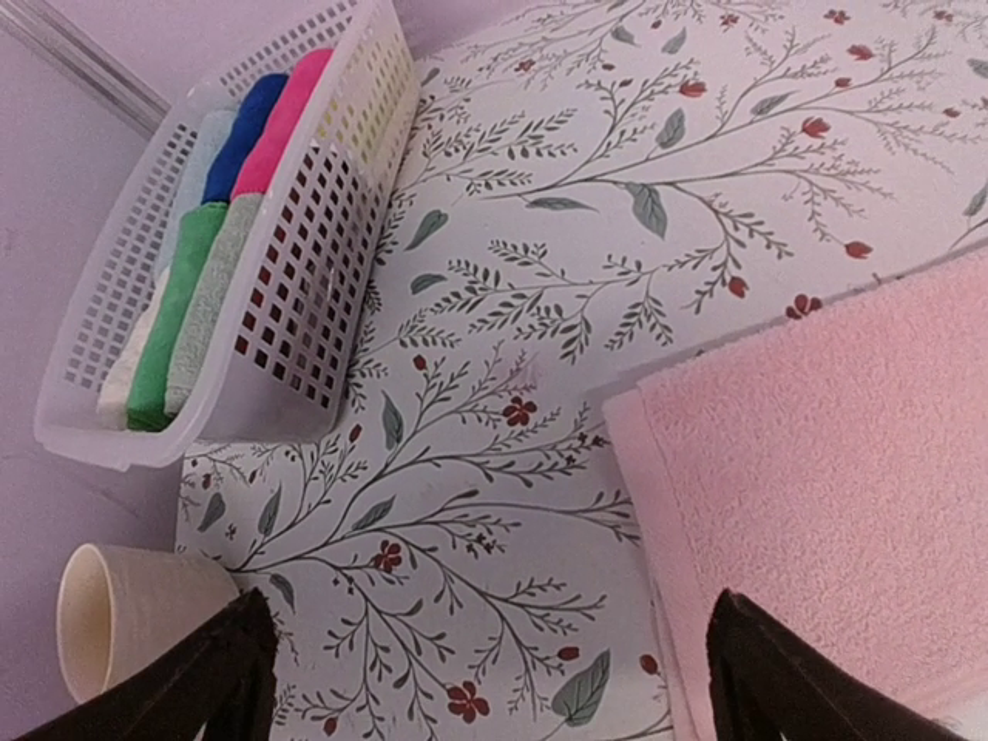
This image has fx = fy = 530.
Operator: Considering the cloth at 221,266 and the basket at 272,377, which is farther from the gripper's fingertip position?
Robot: cloth
Operator: Would you say the blue towel at 255,108 sits to the right of the claw? (yes/no)
Robot: no
Operator: In comparison to the blue towel at 255,108, how is the basket at 272,377 placed relative to the camera: farther or closer?
Robot: closer
Operator: With respect to the pink towel at 263,162, does the basket at 272,377 appear down or up in the frame?
Robot: down
